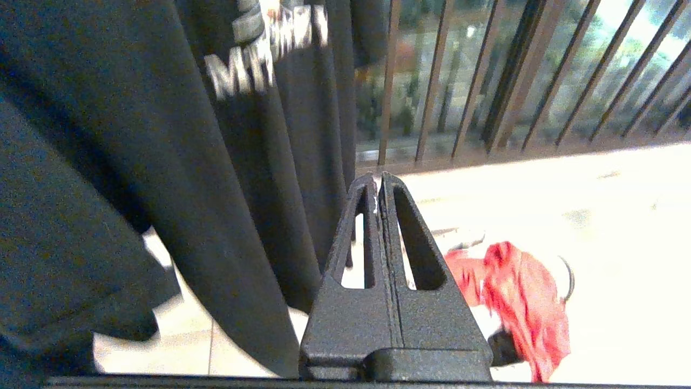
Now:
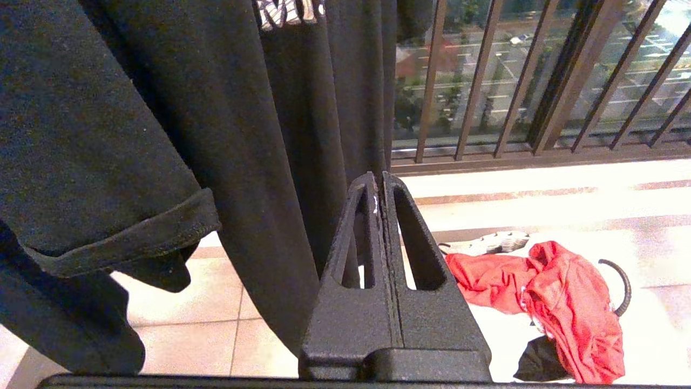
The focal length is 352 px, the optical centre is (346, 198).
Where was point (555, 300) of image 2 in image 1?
[510, 293]
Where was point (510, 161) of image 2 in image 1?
[467, 160]
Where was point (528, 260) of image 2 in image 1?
[485, 258]
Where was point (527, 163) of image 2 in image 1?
[482, 161]
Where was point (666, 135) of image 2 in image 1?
[604, 128]
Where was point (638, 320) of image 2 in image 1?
[583, 300]
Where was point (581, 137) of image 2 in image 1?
[531, 132]
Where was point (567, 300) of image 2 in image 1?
[521, 293]
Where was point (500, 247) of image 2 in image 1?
[460, 244]
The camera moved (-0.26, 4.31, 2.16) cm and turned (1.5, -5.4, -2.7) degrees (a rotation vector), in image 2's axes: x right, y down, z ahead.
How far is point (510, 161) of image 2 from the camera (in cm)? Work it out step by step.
In image 1: (467, 160)
Lens distortion: small
With the camera's turn undone = (467, 160) rotated by (-1.5, 5.4, 2.7) degrees = (507, 175)
Disparity in y = 175 − 161 = 14 px
Pixels from centre = 175 − 198 = -23 px
Depth = (focal length × move down − pixels from centre × move ahead) / disparity = (352 × 4.31 − (-23) × 2.16) / 14 = (1517.12 − (-49.68)) / 14 = 1566.8 / 14 = 111.9 cm
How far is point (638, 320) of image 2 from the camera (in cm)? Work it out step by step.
In image 1: (583, 300)
Lens distortion: small
With the camera's turn undone = (583, 300) rotated by (-1.5, 5.4, 2.7) degrees = (631, 331)
Disparity in y = 331 − 320 = 11 px
Pixels from centre = 331 − 198 = 133 px
Depth = (focal length × move down − pixels from centre × move ahead) / disparity = (352 × 4.31 − 133 × 2.16) / 11 = (1517.12 − 287.28) / 11 = 1229.84 / 11 = 111.8 cm
